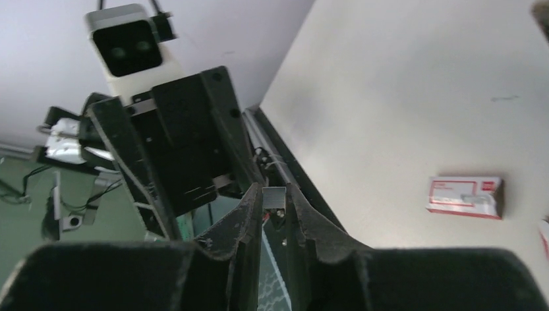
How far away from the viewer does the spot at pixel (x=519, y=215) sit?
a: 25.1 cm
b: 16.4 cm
a: 25.1 cm
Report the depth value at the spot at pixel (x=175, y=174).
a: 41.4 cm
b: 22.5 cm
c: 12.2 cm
b: 22.5 cm
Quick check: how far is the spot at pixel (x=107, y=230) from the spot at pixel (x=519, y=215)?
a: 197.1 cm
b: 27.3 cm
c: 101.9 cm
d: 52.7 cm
c: 101.9 cm
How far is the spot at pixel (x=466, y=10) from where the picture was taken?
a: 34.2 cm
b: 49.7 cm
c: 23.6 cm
a: 34.2 cm
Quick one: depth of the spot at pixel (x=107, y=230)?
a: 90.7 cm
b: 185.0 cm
a: 90.7 cm
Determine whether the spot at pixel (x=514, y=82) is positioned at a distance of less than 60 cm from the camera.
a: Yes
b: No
a: Yes
